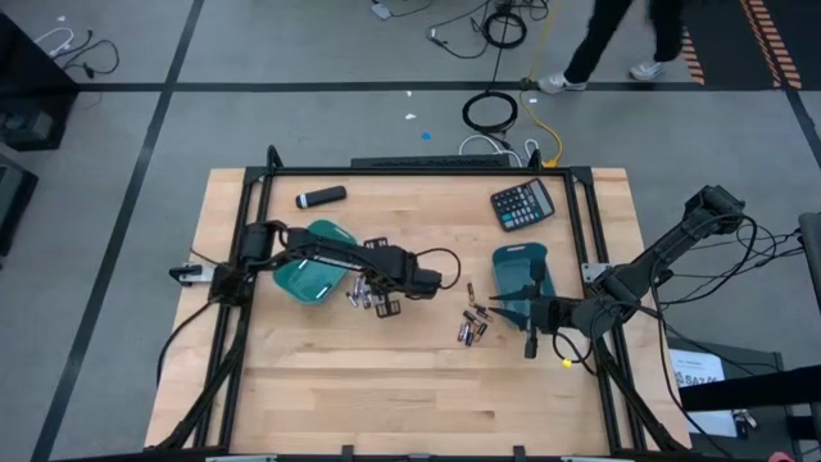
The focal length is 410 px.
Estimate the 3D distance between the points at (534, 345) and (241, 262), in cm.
54.1
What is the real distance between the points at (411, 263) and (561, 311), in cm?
29.6
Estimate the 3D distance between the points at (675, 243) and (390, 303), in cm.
57.1
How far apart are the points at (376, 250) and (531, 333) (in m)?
0.33
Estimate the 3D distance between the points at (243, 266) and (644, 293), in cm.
69.6
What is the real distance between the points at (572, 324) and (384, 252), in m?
0.37
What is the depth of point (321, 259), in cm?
71.4
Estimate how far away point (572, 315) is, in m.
0.73
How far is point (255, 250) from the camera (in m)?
0.70
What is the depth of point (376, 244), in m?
0.94
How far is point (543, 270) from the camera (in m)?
0.76
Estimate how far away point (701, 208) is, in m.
0.71
